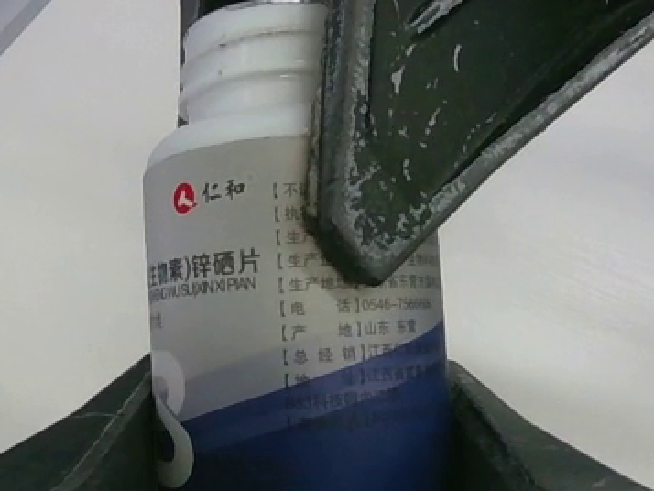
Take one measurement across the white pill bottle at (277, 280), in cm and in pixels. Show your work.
True size: about 4.6 cm
Edge pixels: (150, 288), (439, 272)
Size in the image = sqrt((439 - 150)^2 + (288 - 272)^2) = 289 px
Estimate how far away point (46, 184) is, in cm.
56.6
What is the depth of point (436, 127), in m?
0.104
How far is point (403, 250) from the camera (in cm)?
10.1
